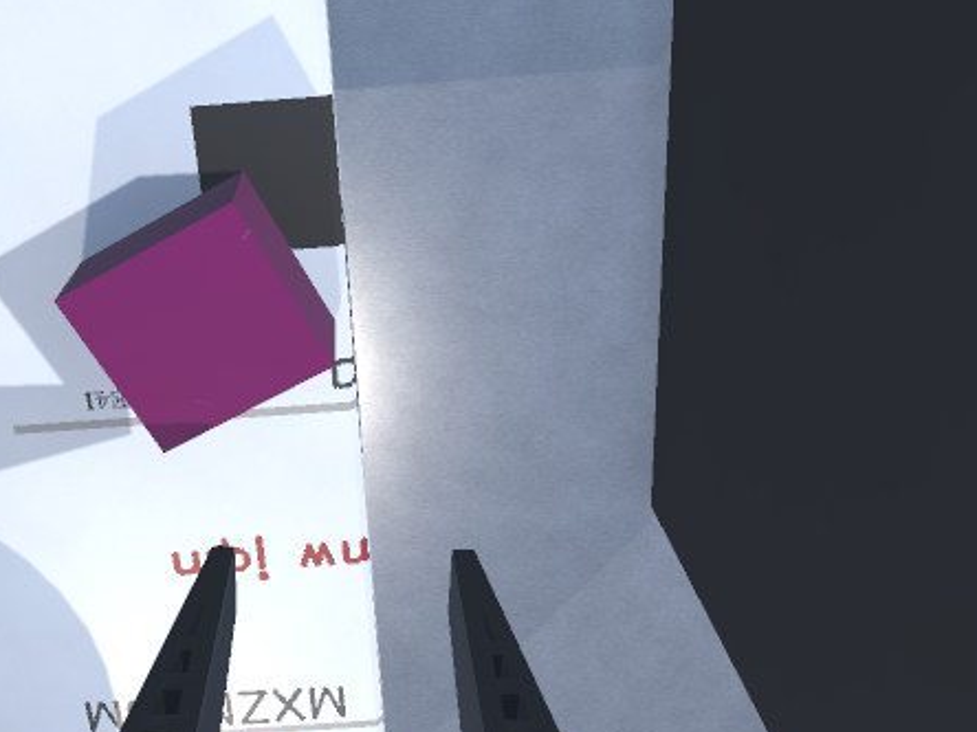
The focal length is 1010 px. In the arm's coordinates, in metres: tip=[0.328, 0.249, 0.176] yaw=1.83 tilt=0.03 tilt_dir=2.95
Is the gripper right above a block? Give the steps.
Block: at (201, 315)
Going straight down, the gripper lands at: (340, 376)
Offset right in the picture ≈ -0.031 m
Offset up in the picture ≈ 0.027 m
Picture right, in the arm's axes = (cos(yaw), sin(yaw)) = (cos(1.83), sin(1.83)) = (-0.256, 0.967)
Picture up, in the arm's axes = (-sin(yaw), cos(yaw)) = (-0.967, -0.256)
Move = offset right × picture right + offset up × picture up = -0.031 × (-0.256, 0.967) + 0.027 × (-0.967, -0.256) = (-0.018, -0.037) m
New position = tip + move = (0.328, 0.249) + (-0.018, -0.037) = (0.310, 0.212) m
Length of the move = √((-0.018)² + (-0.037)²) = 0.041 m
Lined up (within 0.02 m)? 0.041 ≥ 0.02, so no
